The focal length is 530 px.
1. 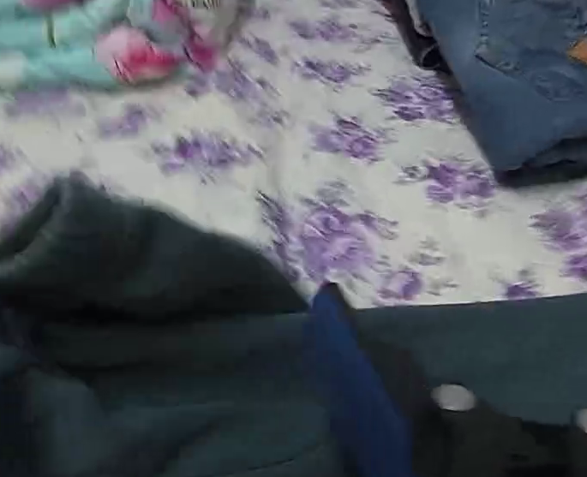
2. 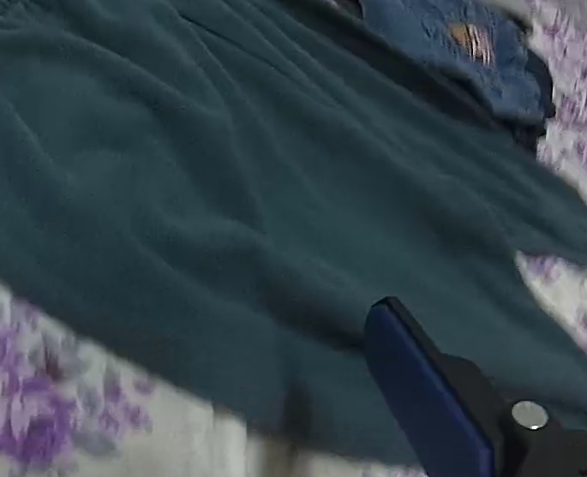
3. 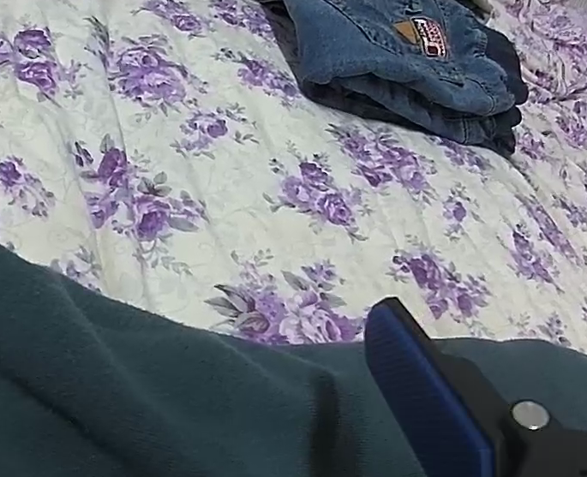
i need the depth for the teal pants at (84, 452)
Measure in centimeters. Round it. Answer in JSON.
{"estimate_cm": 9}
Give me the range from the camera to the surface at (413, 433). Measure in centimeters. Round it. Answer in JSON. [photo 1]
{"estimate_cm": 8}
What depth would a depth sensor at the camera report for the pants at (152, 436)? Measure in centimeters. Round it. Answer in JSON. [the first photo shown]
{"estimate_cm": 14}
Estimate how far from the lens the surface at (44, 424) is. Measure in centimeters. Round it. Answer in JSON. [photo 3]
{"estimate_cm": 9}
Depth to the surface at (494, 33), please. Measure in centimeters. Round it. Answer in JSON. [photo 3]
{"estimate_cm": 45}
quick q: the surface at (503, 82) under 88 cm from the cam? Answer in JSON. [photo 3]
{"estimate": true}
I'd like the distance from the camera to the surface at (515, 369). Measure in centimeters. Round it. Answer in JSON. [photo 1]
{"estimate_cm": 18}
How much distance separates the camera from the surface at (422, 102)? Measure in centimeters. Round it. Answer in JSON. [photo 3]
{"estimate_cm": 36}
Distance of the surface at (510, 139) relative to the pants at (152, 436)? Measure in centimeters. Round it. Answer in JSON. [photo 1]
{"estimate_cm": 24}
